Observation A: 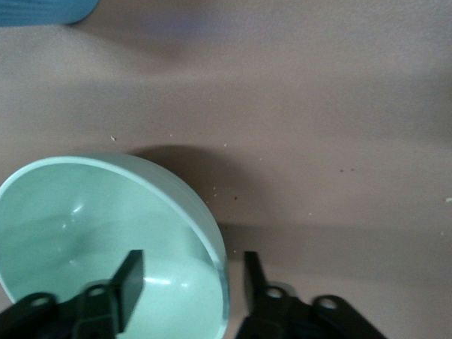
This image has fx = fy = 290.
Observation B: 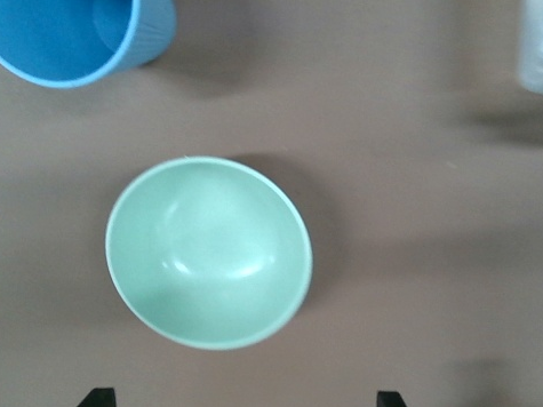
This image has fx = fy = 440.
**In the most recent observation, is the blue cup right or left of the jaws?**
Left

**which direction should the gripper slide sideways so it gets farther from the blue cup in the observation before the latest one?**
Right

